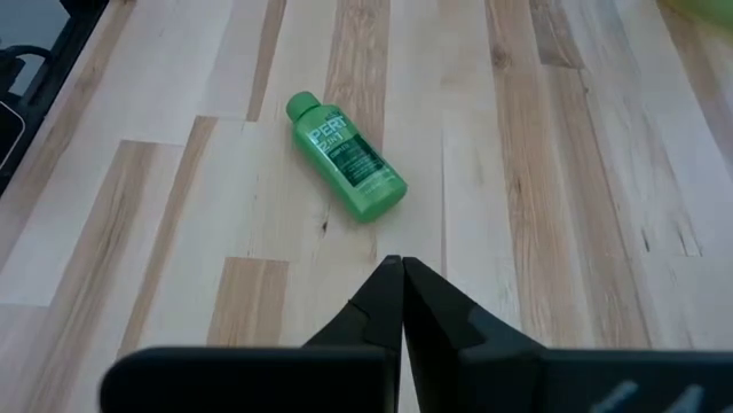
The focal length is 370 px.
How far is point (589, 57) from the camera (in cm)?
32.9
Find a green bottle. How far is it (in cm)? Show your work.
Position in the image: (364, 181)
Edge pixels: (319, 172), (360, 135)
Size in the image = √((360 - 319)² + (172 - 135)²) = 55 px
Physical size ≈ 3.5 cm
Depth = focal length × physical size / size in the image = 370 × 3.5 / 55 = 23.5 cm
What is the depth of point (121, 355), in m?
0.195
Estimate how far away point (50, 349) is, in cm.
19.4
